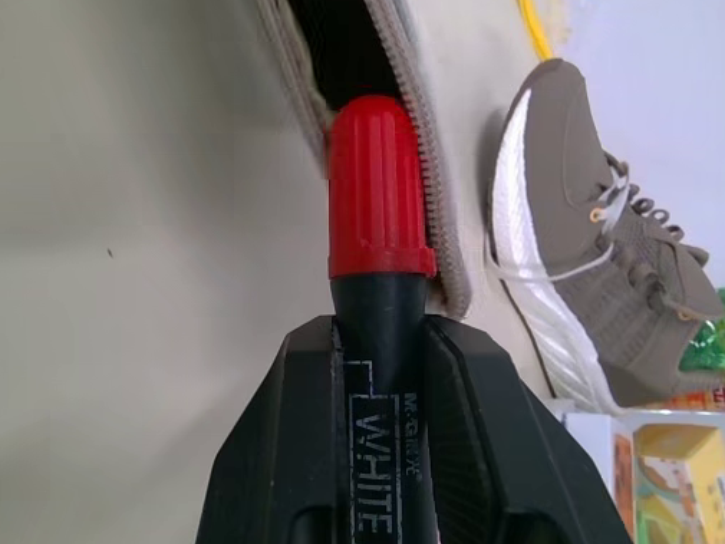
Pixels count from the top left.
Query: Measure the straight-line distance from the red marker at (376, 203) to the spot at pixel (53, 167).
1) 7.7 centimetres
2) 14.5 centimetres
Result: 1
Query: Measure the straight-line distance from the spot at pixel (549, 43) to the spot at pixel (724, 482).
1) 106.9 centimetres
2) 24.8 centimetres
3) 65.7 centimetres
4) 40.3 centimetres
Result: 4
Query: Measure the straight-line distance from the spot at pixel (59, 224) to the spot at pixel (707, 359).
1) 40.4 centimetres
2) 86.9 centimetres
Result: 1
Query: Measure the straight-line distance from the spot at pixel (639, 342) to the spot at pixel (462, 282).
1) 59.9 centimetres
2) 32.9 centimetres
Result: 2
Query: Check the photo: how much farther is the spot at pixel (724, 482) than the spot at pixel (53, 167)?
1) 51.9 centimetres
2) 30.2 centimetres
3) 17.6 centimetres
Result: 2
